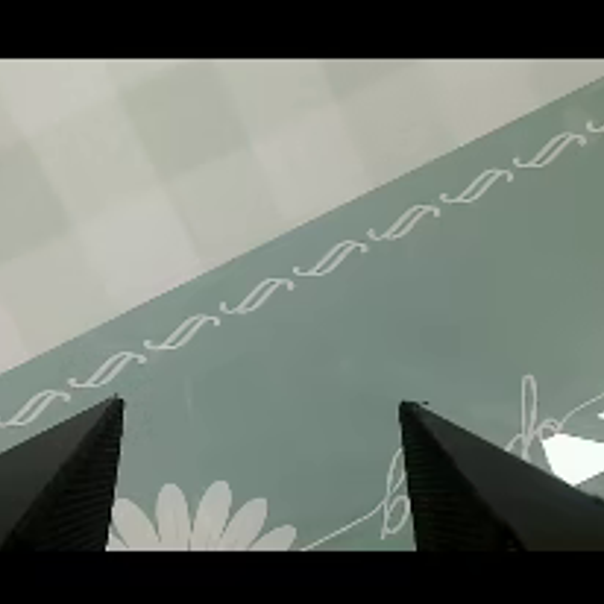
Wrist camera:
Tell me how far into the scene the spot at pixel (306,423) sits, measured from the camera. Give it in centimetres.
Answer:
30.7 cm
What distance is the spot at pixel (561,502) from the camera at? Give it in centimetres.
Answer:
8.5 cm
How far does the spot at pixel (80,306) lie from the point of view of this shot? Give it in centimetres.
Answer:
28.1 cm
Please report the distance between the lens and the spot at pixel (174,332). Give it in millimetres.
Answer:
290 mm
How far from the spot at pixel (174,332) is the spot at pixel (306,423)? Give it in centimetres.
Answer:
7.0 cm
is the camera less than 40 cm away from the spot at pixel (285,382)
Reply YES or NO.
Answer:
YES
